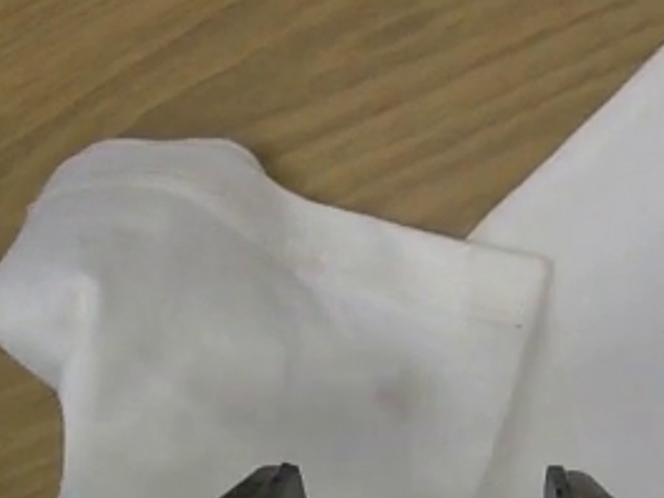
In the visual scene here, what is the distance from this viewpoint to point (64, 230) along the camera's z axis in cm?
21.2

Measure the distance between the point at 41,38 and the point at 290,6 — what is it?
70 mm

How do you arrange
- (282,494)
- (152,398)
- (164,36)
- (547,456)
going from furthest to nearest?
(164,36), (547,456), (152,398), (282,494)

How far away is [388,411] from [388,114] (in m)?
0.071

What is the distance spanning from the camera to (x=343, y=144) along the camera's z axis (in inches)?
9.72

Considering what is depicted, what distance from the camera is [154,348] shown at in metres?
0.203

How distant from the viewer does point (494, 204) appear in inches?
9.15

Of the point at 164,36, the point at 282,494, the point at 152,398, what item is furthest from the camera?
the point at 164,36

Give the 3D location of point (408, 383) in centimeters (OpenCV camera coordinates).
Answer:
(1.8, 3.2, 23.3)

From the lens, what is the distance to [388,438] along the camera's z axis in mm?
229

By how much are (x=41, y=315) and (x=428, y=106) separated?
0.101 m

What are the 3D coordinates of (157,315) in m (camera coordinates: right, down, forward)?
(-0.035, 0.014, 0.205)

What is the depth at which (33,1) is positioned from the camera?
28.0 centimetres

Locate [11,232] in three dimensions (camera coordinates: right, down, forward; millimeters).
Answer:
(-84, -3, 277)

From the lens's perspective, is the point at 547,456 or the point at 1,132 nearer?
the point at 547,456

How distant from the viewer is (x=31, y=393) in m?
0.271

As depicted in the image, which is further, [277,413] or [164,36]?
[164,36]

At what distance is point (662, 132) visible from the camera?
0.219 metres

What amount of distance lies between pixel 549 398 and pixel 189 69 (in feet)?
0.404

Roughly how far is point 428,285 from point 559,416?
43mm

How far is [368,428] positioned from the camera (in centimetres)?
22.8

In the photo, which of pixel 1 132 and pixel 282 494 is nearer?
pixel 282 494

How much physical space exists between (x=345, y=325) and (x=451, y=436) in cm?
3.6
